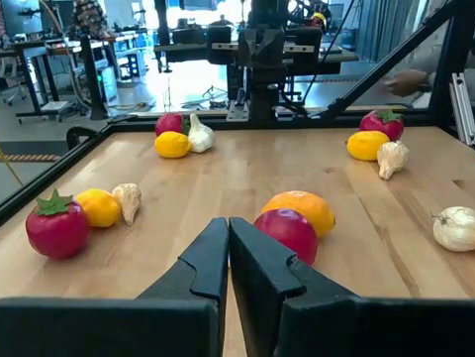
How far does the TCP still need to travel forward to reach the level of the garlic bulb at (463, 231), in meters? 0.18 meters
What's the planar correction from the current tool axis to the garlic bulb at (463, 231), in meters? 0.25 meters right, 0.10 meters down
